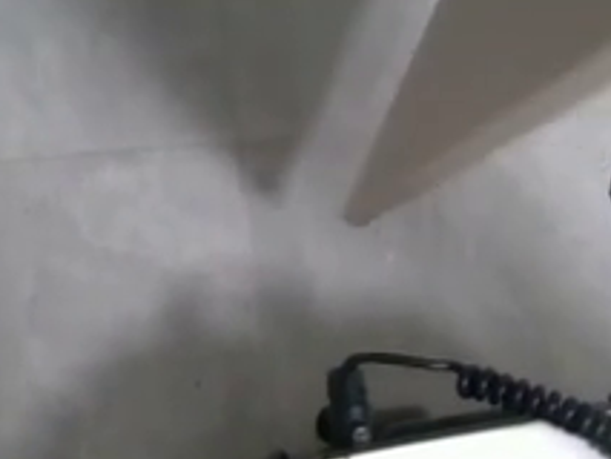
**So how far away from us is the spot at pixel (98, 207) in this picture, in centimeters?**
75 centimeters.

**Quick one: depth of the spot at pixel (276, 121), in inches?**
31 inches.

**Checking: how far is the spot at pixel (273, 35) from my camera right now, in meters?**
0.81 meters.

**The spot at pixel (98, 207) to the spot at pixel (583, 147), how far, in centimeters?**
44 centimeters.

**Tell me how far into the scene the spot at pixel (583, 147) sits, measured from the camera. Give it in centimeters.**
87 centimeters.

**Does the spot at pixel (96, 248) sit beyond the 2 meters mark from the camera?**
No.

